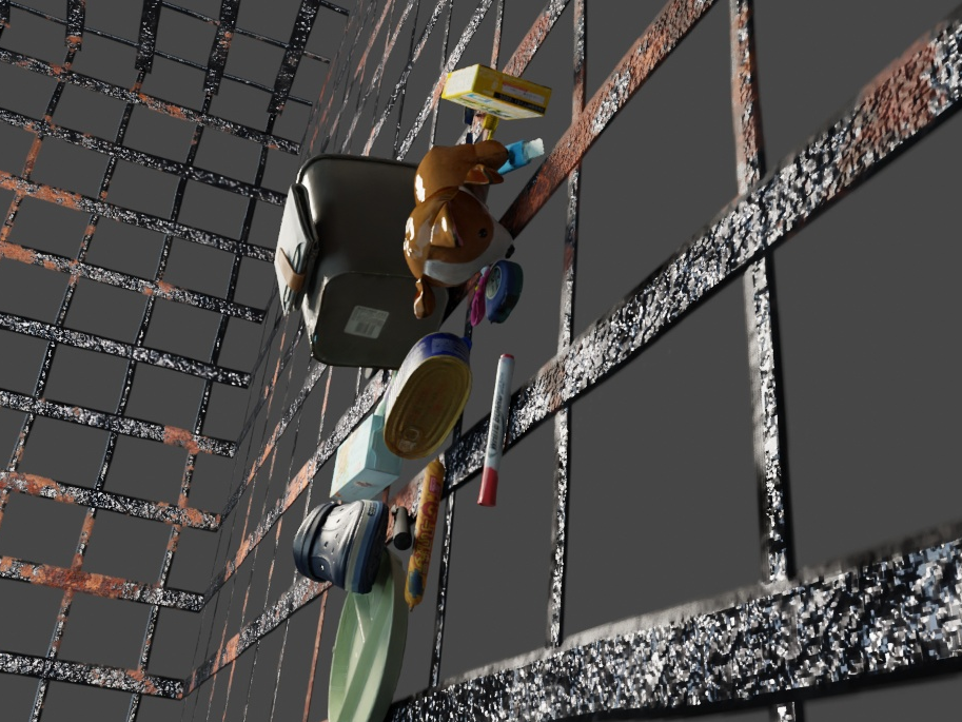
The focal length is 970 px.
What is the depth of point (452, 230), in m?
0.96
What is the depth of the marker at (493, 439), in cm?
89.8
